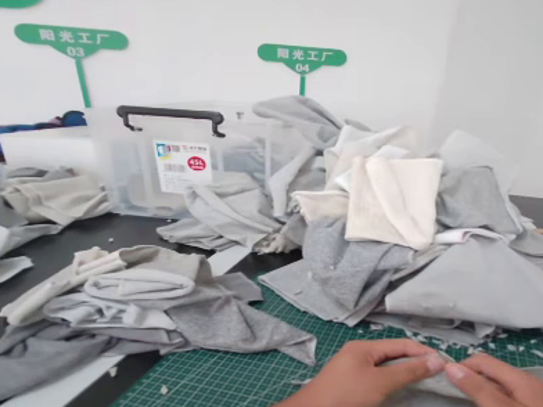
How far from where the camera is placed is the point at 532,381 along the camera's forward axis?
0.298 m

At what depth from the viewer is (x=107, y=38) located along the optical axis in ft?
5.421

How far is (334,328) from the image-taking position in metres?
0.498

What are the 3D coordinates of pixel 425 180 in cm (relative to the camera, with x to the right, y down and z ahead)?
(20.9, -4.1, 54.9)

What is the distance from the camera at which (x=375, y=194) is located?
21.94 inches

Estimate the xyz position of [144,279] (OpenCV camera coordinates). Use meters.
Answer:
(-0.135, 0.113, 0.497)

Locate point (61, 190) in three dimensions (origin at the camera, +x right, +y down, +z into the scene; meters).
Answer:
(-0.408, -0.030, 0.955)

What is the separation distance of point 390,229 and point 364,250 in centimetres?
4.8

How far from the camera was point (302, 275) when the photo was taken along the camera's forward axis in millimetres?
607

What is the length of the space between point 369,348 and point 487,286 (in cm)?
18.7

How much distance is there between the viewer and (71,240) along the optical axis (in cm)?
87.1

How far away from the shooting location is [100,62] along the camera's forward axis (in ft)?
5.572

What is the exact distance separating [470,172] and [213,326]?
1.479 feet

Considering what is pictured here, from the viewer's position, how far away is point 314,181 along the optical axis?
0.723 meters

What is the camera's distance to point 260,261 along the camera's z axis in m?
0.745
